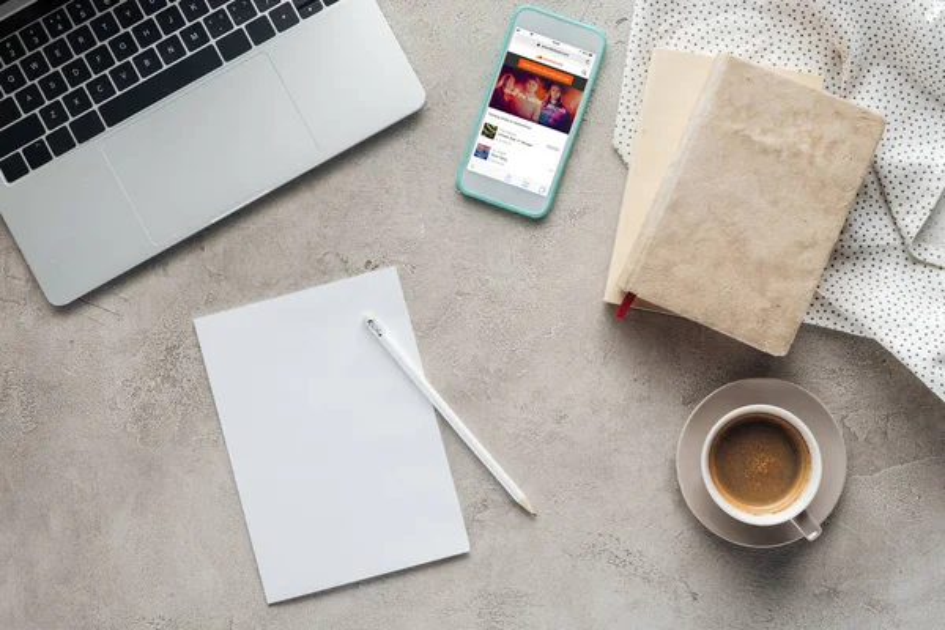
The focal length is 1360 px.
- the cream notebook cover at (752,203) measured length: 0.170 metres
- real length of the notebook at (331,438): 0.204 metres
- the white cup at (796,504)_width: 0.076 metres
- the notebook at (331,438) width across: 0.143 metres
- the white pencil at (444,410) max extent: 0.184 metres
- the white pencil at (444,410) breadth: 0.008 metres
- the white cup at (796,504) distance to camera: 0.911 metres
